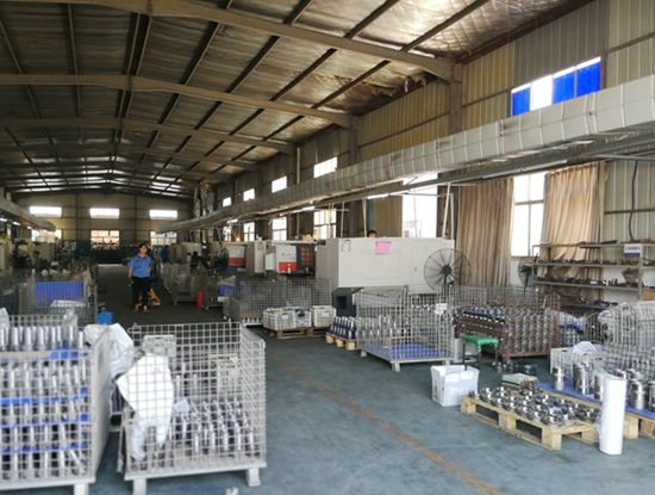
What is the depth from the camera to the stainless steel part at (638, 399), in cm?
402.0
